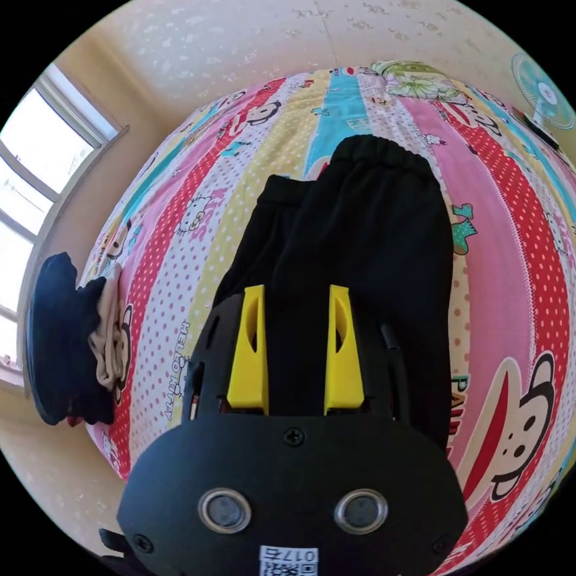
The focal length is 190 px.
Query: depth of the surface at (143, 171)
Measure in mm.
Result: 539 mm
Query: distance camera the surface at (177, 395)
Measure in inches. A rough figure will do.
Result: 7 in
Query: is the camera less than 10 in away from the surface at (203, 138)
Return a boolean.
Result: False
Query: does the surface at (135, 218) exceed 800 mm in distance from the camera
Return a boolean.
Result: False
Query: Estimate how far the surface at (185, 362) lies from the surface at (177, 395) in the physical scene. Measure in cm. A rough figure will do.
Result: 4 cm
